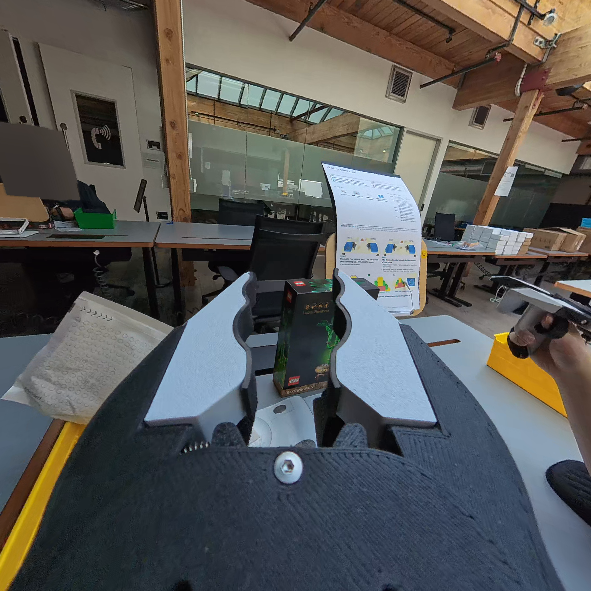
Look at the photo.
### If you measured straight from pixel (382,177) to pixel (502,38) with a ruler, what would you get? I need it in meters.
Approx. 4.31 m.

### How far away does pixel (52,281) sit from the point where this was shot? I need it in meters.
Approx. 1.80 m.

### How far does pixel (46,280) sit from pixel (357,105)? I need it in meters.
Approx. 4.61 m.

